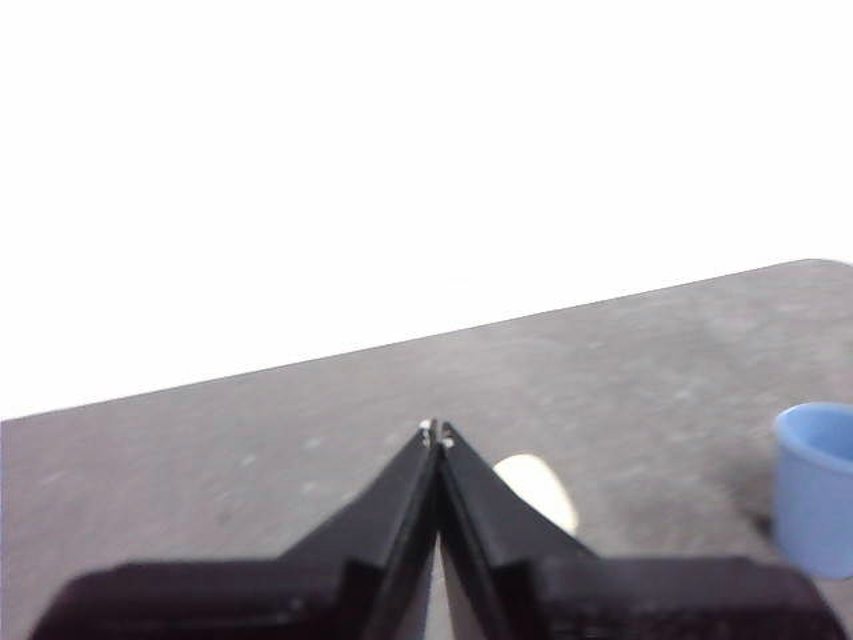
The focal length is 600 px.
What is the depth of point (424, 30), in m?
0.740
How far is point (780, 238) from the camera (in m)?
1.043
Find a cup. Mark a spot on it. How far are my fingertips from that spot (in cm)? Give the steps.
Where the fingertips would meet: at (436, 443), depth ≈ 13.3 cm
Cup: at (813, 523), depth ≈ 42.0 cm
Forward = object depth - fingertip depth = 42.0 - 13.3 = 28.7 cm
Right of the fingertips ≈ 26.1 cm
Down from the fingertips ≈ 11.3 cm
Distance = √(forward² + right² + down²) = √(28.7² + 26.1² + 11.3²) = 40.4 cm
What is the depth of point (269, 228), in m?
0.755
